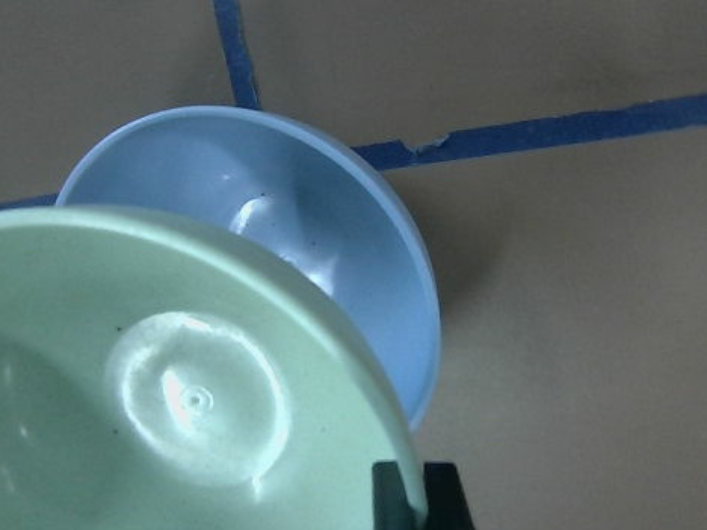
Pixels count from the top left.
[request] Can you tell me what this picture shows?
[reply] A pale green bowl is held by dark gripper fingers above or overlapping a blue bowl, on a brownish-grey surface marked with strips of blue tape.
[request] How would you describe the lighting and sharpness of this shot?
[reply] The lighting is rather dim and the image is a little soft, with bright reflections on the shiny surfaces.
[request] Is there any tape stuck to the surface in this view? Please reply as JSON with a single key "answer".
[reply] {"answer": "yes"}
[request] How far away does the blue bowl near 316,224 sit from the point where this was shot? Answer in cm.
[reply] 25.5 cm.
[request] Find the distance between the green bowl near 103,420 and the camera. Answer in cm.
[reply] 20.0 cm.
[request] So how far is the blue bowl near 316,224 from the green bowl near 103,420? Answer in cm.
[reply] 9.9 cm.
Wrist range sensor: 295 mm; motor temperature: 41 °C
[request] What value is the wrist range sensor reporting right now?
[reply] The wrist range sensor reads 295 mm.
